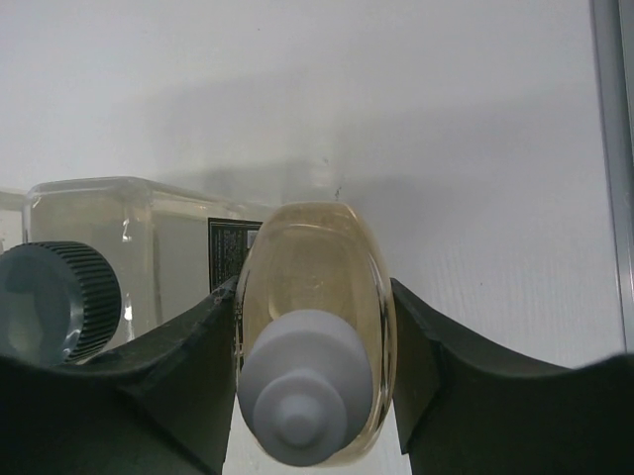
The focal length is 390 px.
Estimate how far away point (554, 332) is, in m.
0.235
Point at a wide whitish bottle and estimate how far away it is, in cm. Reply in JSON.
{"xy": [315, 317], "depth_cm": 10.1}
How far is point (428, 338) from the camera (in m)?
0.089
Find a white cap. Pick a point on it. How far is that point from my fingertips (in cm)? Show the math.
Where the fingertips would meet: at (314, 286), depth ≈ 14.9 cm
White cap: at (304, 388), depth ≈ 8.5 cm
Ahead = object depth - fingertip depth = 8.5 - 14.9 = -6.4 cm
Right of the fingertips ≈ -0.2 cm
Down from the fingertips ≈ 1.5 cm
Distance = √(ahead² + right² + down²) = √((-6.4)² + (-0.2)² + 1.5²) = 6.6 cm
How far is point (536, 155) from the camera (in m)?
0.236
